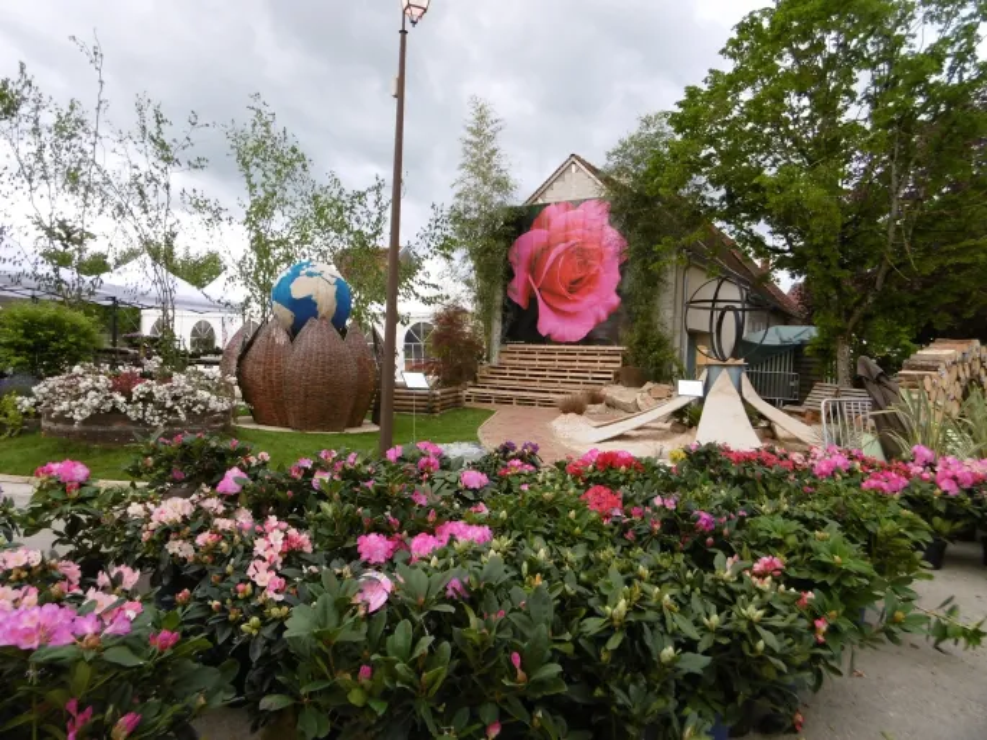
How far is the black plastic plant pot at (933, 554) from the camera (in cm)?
357.8
